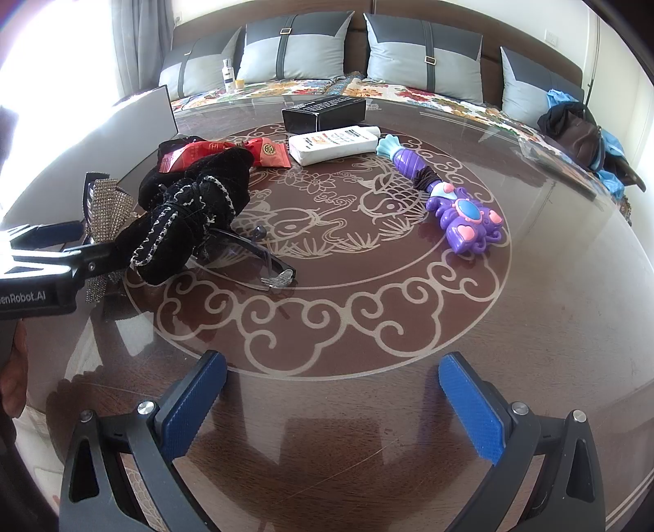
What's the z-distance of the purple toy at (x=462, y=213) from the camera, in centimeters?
15.0 centimeters

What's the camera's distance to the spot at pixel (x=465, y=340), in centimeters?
11.9 centimeters

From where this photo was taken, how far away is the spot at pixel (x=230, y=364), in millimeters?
113 millimeters

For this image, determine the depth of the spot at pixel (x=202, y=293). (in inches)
5.4 inches

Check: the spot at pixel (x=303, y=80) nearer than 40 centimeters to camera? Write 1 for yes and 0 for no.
0

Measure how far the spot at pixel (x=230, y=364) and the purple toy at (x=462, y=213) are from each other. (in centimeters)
16.8 centimeters

